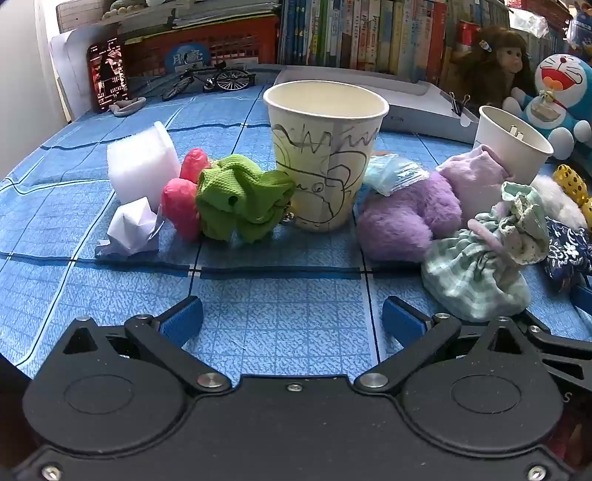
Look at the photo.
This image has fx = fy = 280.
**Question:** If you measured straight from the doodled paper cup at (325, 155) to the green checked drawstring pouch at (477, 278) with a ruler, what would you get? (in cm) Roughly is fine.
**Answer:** 11 cm.

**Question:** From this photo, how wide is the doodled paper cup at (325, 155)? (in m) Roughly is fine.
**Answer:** 0.06 m.

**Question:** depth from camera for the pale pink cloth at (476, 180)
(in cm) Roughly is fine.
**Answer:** 16 cm.

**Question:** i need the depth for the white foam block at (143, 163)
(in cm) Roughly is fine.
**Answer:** 18 cm.

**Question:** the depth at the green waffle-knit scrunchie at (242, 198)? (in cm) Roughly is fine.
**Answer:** 15 cm.

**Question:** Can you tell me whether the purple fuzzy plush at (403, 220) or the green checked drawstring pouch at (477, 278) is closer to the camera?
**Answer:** The green checked drawstring pouch.

